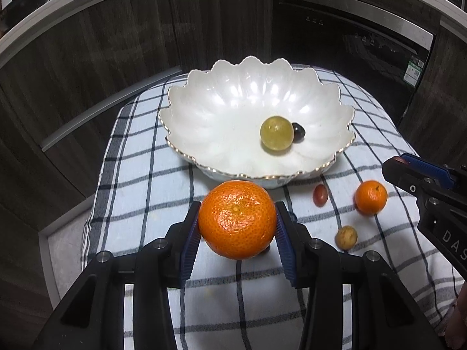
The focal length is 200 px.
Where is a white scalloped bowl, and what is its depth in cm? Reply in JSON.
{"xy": [213, 118], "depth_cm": 33.6}
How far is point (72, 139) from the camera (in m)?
0.50
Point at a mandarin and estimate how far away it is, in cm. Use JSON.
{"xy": [237, 213], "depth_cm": 9.2}
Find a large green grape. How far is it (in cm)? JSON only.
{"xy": [276, 132], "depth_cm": 25.5}
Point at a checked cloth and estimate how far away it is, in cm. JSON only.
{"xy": [237, 308], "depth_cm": 15.5}
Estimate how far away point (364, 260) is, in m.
0.06
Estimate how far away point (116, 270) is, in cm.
6.1
